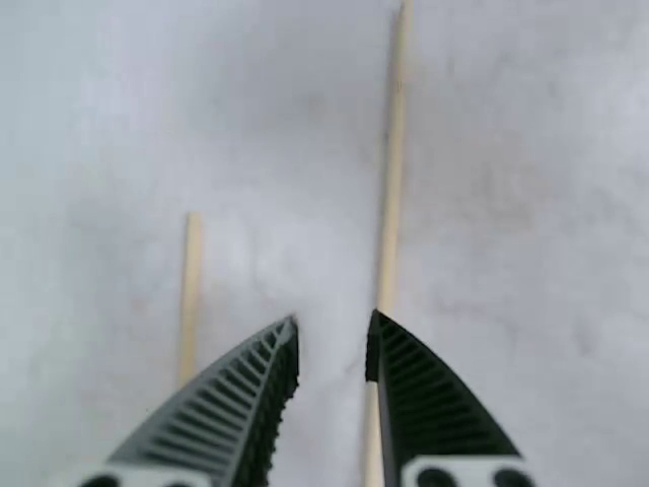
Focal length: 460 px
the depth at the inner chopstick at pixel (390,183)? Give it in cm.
About 15.7 centimeters from the camera.
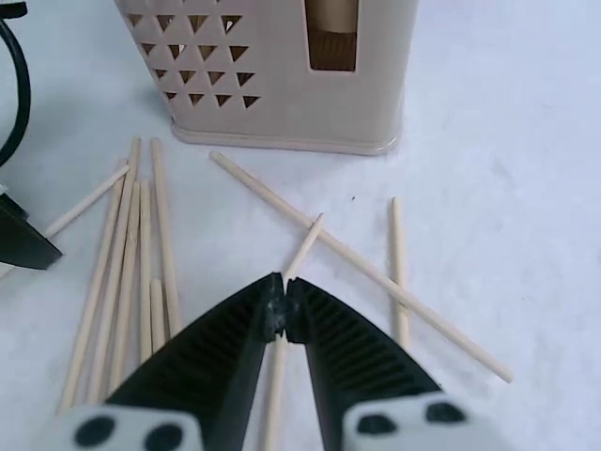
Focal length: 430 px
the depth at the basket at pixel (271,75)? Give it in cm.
About 21.7 centimeters from the camera.
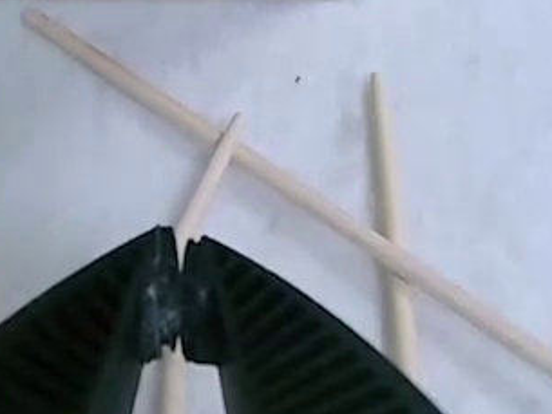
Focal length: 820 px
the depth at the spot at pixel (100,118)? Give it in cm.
About 24.2 centimeters from the camera.
